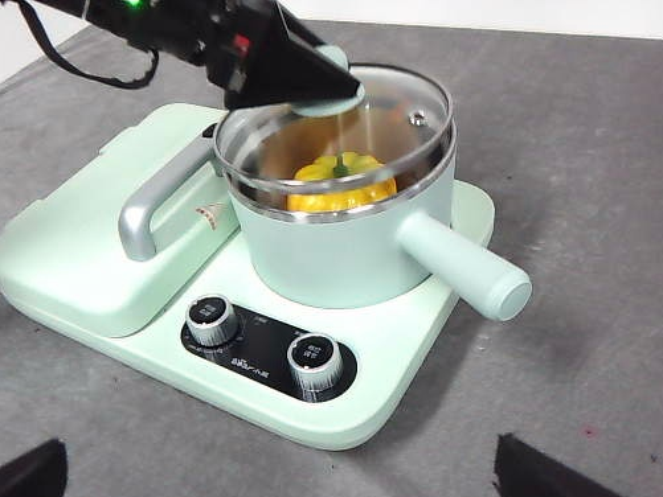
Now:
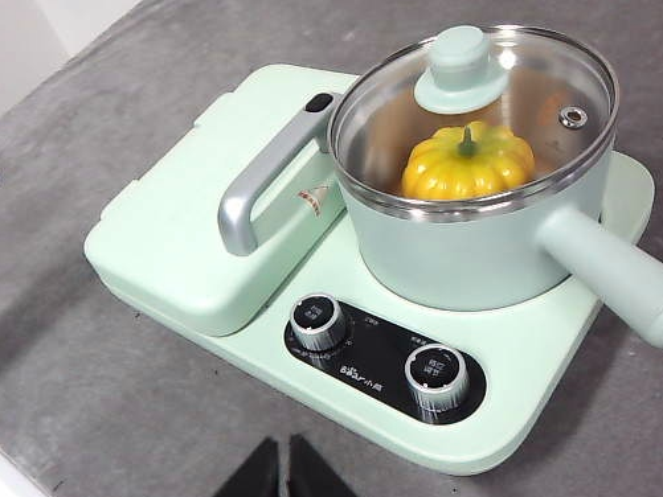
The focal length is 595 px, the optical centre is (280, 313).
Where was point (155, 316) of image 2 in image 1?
[55, 324]
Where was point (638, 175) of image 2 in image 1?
[479, 196]
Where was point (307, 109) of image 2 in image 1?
[203, 135]
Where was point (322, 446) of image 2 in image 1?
[216, 439]
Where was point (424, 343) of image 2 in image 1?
[305, 334]
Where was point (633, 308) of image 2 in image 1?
[466, 289]
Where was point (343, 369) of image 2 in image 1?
[234, 361]
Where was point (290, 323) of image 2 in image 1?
[186, 322]
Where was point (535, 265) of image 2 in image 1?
[398, 264]
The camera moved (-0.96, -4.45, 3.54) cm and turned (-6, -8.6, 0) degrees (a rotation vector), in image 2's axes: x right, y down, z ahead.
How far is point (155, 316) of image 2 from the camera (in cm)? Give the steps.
Same point in image 1: (55, 324)
Lens distortion: small
Corrected for the turn = (55, 324) rotated by (6, 8.6, 0) degrees = (152, 262)
Shift in y = 262 − 316 = -54 px
Pixels from centre = 262 − 313 = -51 px
Depth = (focal length × move down − pixels from centre × move ahead) / shift = (595 × (-4.45) − (-51) × 3.54) / (-54) = (-2647.75 − (-180.54)) / (-54) = -2467.21 / (-54) = 45.7 cm
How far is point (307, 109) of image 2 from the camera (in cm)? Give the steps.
Same point in image 1: (203, 135)
Lens distortion: small
Corrected for the turn = (203, 135) rotated by (6, 8.6, 0) degrees = (292, 66)
Shift in y = 66 − 109 = -43 px
Pixels from centre = 66 − 313 = -247 px
Depth = (focal length × move down − pixels from centre × move ahead) / shift = (595 × (-4.45) − (-247) × 3.54) / (-43) = (-2647.75 − (-874.38)) / (-43) = -1773.37 / (-43) = 41.2 cm
